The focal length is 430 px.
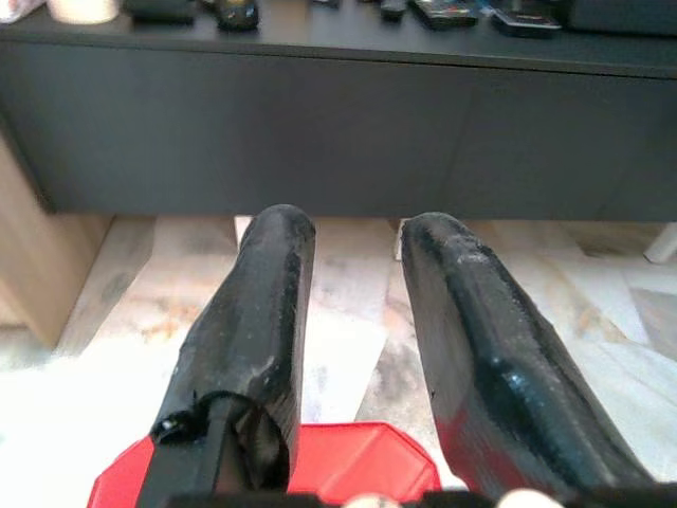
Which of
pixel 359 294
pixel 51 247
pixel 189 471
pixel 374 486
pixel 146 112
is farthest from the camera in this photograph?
pixel 359 294

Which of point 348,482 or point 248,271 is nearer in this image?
point 248,271

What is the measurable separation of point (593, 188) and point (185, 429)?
101.4cm

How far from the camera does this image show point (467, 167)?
83.1 cm

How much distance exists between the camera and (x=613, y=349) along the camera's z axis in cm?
95.6

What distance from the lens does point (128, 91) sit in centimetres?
67.5

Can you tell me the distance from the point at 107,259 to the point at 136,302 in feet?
0.537

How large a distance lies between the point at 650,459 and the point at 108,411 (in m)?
1.000

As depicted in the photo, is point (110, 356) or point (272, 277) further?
point (110, 356)

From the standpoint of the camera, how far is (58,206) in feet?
2.674

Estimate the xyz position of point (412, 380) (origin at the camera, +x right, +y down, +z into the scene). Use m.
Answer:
(0.155, 0.270, 0.869)

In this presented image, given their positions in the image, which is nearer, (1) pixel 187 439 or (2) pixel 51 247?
(1) pixel 187 439

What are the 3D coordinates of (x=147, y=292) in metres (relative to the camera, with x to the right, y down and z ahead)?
(-0.431, 0.102, 0.976)

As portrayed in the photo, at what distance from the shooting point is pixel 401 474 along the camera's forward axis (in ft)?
1.068

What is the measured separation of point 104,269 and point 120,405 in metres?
0.364

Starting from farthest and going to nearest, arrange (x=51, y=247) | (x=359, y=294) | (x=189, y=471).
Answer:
(x=359, y=294) > (x=51, y=247) > (x=189, y=471)

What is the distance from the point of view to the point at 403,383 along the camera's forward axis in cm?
86.1

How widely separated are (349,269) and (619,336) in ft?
2.133

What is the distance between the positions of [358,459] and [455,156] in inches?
24.58

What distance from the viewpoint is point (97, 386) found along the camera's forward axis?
2.648ft

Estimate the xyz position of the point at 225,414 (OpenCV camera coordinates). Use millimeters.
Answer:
(-17, 25, 64)

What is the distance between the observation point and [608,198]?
0.913m

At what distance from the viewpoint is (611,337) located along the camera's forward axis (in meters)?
0.980
